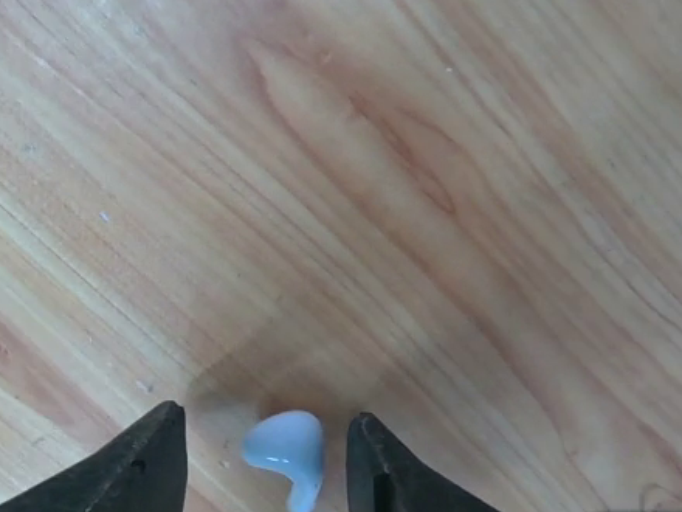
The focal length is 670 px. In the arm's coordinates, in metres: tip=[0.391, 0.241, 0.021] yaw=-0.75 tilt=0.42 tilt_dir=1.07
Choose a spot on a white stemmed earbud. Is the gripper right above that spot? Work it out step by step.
White stemmed earbud: at (285, 441)
Spot straight below the gripper: (266, 411)
Error right in the image ~ 0.005 m
Error up in the image ~ -0.007 m
Image right, in the arm's axes = (cos(yaw), sin(yaw)) = (cos(-0.75), sin(-0.75)) = (0.732, -0.682)
Image up, in the arm's axes = (-sin(yaw), cos(yaw)) = (0.682, 0.732)
Move = error right * image right + error up * image up = 0.005 * (0.732, -0.682) + (-0.007) * (0.682, 0.732) = (-0.001, -0.009) m
Target = tip + move = (0.391, 0.241) + (-0.001, -0.009) = (0.390, 0.232) m
Length of the move = sqrt((-0.001)**2 + (-0.009)**2) = 0.009 m
Lined up (within 0.02 m)? 0.009 < 0.02, so yes
